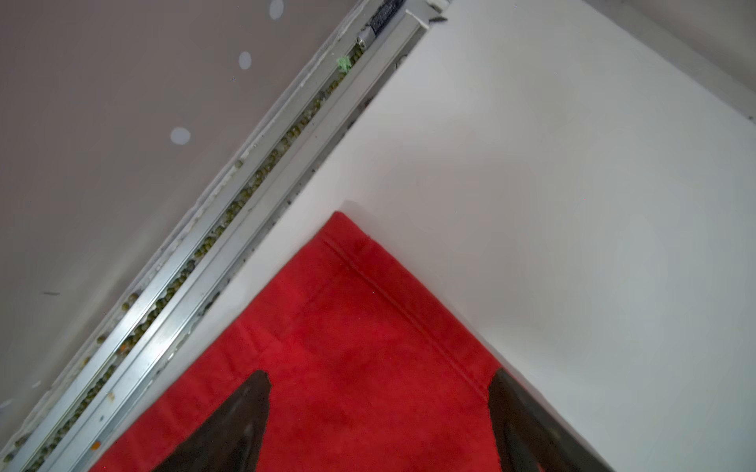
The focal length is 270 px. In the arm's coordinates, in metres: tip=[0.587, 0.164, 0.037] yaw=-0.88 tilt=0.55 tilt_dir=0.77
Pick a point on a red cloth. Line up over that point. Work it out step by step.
Red cloth: pixel (379, 371)
Going straight down, the gripper lands at: (376, 360)
Gap right in the picture ≈ 0.002 m
Gap up in the picture ≈ -0.004 m
Picture right, in the arm's axes = (cos(yaw), sin(yaw)) = (cos(-0.88), sin(-0.88)) = (0.637, -0.771)
Picture up, in the arm's axes = (-sin(yaw), cos(yaw)) = (0.771, 0.637)
Move = gap right × picture right + gap up × picture up = 0.002 × (0.637, -0.771) + (-0.004) × (0.771, 0.637) = (-0.002, -0.004) m
Target = tip + move = (0.587, 0.164) + (-0.002, -0.004) = (0.585, 0.160) m
Length of the move = √((-0.002)² + (-0.004)²) = 0.004 m
Already lined up (within 0.02 m)? 0.004 < 0.02, so yes
